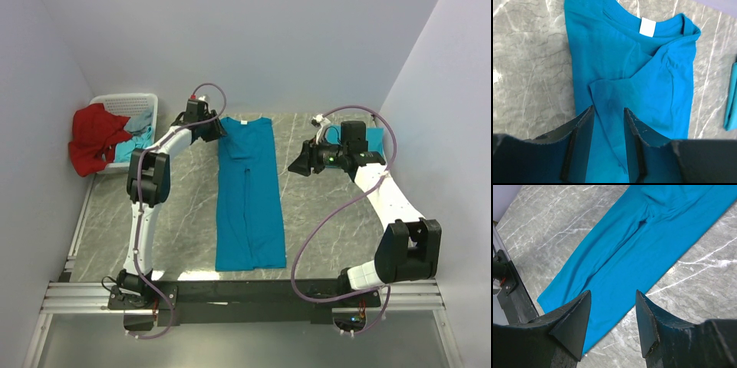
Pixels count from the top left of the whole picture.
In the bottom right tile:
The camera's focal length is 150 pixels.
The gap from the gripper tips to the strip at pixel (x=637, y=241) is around 0.226 m.
